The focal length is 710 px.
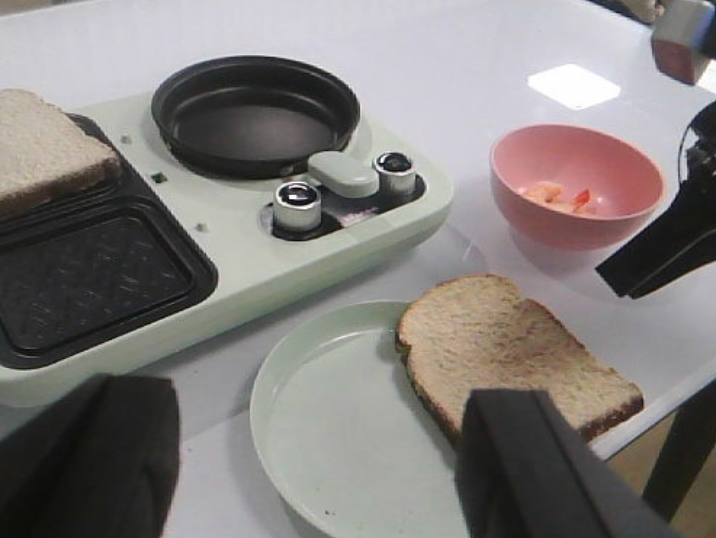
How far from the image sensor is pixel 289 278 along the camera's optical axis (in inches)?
18.12

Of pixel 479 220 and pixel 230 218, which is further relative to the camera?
pixel 479 220

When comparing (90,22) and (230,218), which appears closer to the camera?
(230,218)

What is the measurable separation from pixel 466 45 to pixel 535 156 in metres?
0.30

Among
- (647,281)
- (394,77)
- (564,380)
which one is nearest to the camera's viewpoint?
(647,281)

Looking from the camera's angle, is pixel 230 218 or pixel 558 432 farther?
pixel 230 218

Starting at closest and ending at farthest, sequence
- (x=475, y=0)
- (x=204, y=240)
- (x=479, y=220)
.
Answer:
(x=204, y=240)
(x=479, y=220)
(x=475, y=0)

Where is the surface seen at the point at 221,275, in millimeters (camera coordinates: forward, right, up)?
(443, -86, -4)

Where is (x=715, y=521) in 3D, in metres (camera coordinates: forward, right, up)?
(1.326, 0.643, -0.454)

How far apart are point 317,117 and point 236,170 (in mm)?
124

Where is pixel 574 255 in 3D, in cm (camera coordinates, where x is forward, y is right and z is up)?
(58.9, 17.5, 1.1)

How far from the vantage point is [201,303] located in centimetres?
42.3

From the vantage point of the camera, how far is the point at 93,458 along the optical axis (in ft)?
0.30

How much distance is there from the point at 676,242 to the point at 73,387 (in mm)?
335

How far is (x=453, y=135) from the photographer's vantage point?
0.71m

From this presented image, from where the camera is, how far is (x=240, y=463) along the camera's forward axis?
0.41 metres

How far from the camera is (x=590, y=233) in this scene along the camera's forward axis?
53.7cm

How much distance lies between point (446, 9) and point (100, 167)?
612mm

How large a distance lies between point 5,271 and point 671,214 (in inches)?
15.19

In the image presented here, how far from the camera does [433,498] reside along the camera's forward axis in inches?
15.97

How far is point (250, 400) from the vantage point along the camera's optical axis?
1.471 feet

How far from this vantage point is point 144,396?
0.11 m
